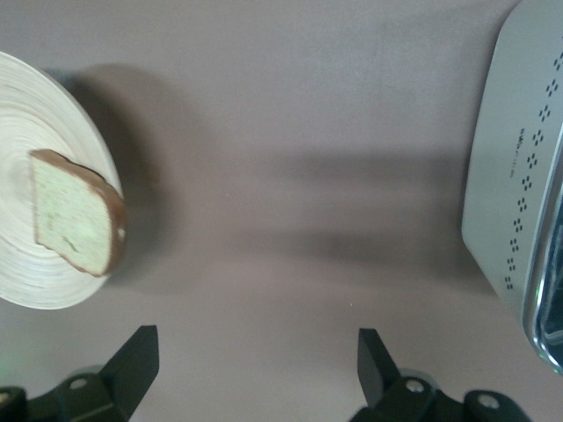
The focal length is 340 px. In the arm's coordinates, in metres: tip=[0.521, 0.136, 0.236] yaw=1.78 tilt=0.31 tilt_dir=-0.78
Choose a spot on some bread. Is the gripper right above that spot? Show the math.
Bread: at (81, 215)
Going straight down, the gripper lands at: (327, 207)
Offset right in the picture ≈ -0.249 m
Offset up in the picture ≈ 0.000 m
Picture right, in the arm's axes = (cos(yaw), sin(yaw)) = (cos(1.78), sin(1.78)) = (-0.208, 0.978)
Picture up, in the arm's axes = (-sin(yaw), cos(yaw)) = (-0.978, -0.208)
Move = offset right * picture right + offset up * picture up = -0.249 * (-0.208, 0.978) + 0.000 * (-0.978, -0.208) = (0.052, -0.244) m
Goal = tip + move = (0.521, 0.136) + (0.052, -0.244) = (0.573, -0.108) m
Length of the move = sqrt(0.052^2 + (-0.244)^2) = 0.249 m
Lined up (within 0.02 m)? 0.249 >= 0.02, so no
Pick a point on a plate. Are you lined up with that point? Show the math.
Plate: at (41, 116)
Going straight down, the gripper lands at: (327, 207)
Offset right in the picture ≈ -0.328 m
Offset up in the picture ≈ 0.102 m
Picture right, in the arm's axes = (cos(yaw), sin(yaw)) = (cos(1.78), sin(1.78)) = (-0.208, 0.978)
Picture up, in the arm's axes = (-sin(yaw), cos(yaw)) = (-0.978, -0.208)
Move = offset right * picture right + offset up * picture up = -0.328 * (-0.208, 0.978) + 0.102 * (-0.978, -0.208) = (-0.032, -0.342) m
Goal = tip + move = (0.521, 0.136) + (-0.032, -0.342) = (0.489, -0.206) m
Length of the move = sqrt((-0.032)^2 + (-0.342)^2) = 0.343 m
Lined up (within 0.02 m)? 0.343 >= 0.02, so no
